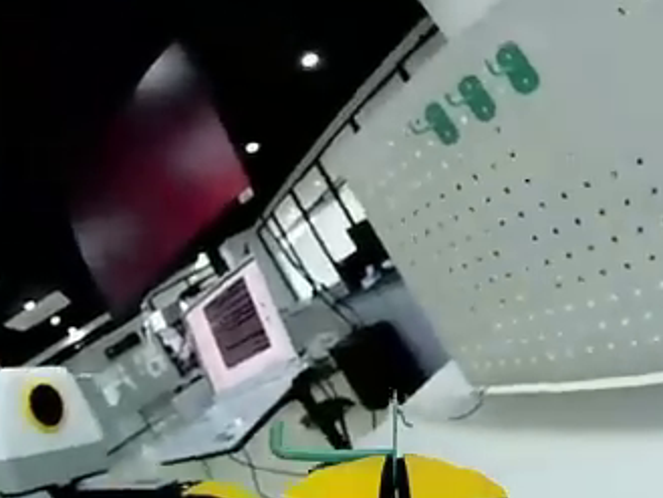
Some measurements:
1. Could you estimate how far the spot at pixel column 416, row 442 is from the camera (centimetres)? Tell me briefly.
51.1 centimetres or so.
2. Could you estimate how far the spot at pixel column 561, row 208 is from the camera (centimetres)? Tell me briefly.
32.6 centimetres or so.
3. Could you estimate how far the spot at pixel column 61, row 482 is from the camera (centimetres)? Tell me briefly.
16.2 centimetres or so.
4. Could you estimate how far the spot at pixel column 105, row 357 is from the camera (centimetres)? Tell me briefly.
564.7 centimetres or so.
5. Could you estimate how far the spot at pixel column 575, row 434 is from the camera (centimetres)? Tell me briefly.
32.5 centimetres or so.
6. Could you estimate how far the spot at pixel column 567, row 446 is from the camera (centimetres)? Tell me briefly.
31.7 centimetres or so.
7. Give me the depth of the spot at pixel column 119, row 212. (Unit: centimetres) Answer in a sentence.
The camera is 86.8 centimetres from the spot at pixel column 119, row 212.
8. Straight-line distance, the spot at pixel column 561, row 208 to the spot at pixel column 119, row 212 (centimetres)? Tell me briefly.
Around 86.4 centimetres, point to point.
